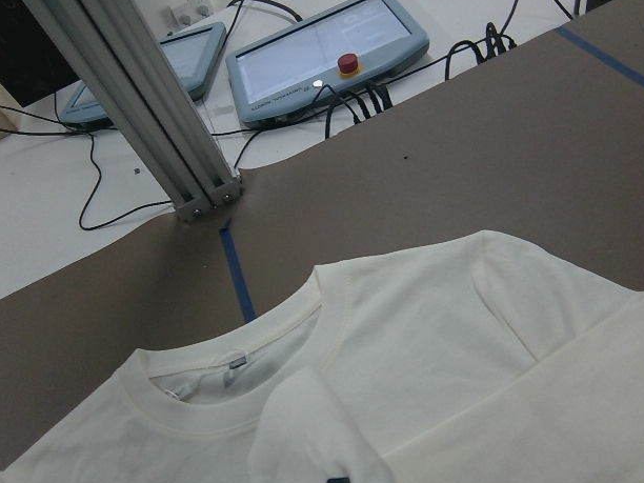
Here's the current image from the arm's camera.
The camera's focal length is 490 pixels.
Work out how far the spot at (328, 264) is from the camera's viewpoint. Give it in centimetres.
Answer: 41.1 cm
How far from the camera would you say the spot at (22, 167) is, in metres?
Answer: 0.886 m
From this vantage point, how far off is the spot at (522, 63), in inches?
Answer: 19.7 in
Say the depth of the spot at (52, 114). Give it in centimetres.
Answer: 98.7 cm
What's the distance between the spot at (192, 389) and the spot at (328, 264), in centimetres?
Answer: 14.6 cm
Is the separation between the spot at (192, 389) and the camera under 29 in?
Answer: Yes
